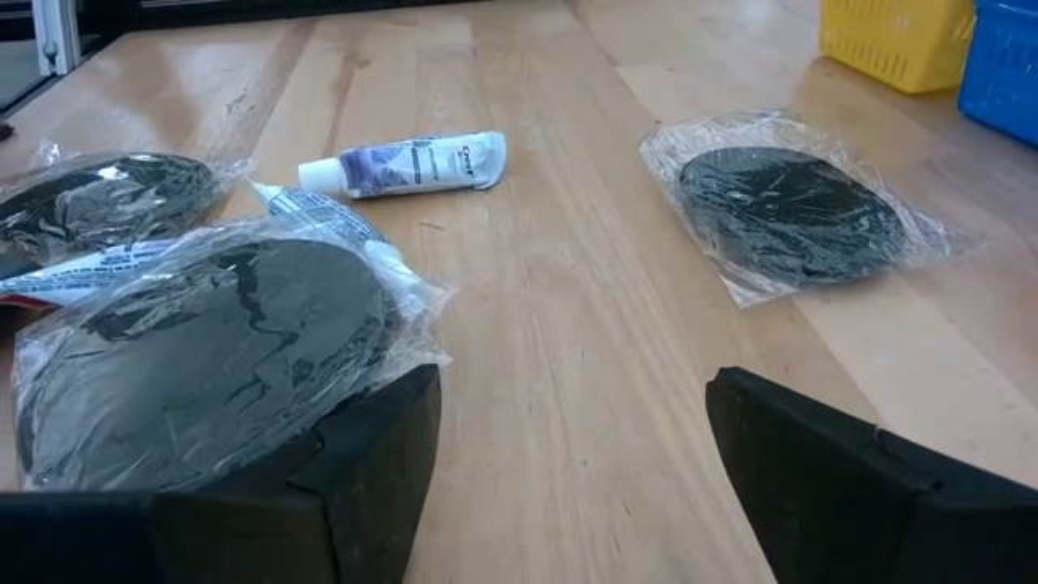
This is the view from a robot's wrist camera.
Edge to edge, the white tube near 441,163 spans 2.5 centimetres.
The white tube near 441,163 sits 25.3 centimetres from the camera.
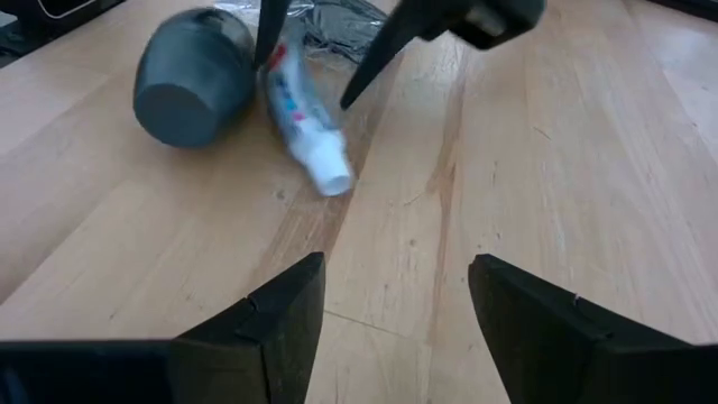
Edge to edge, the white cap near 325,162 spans 1.7 centimetres.
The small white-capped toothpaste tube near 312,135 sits 16.2 centimetres from the camera.
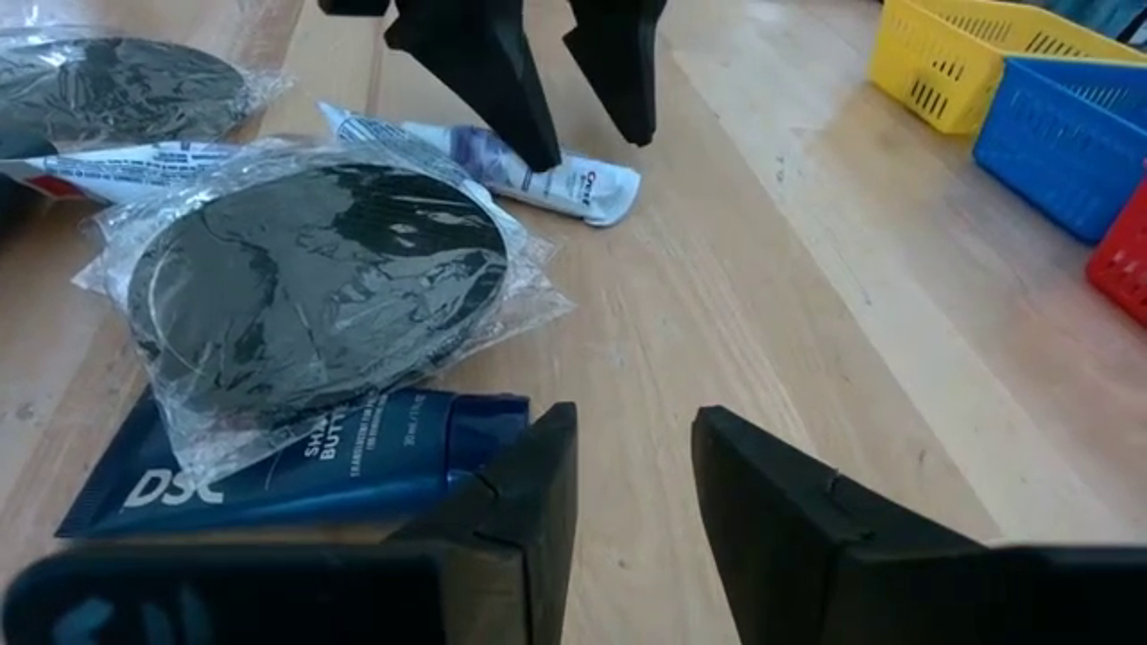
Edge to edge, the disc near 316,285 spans 9.5 centimetres.
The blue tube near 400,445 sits 13.0 centimetres from the camera.
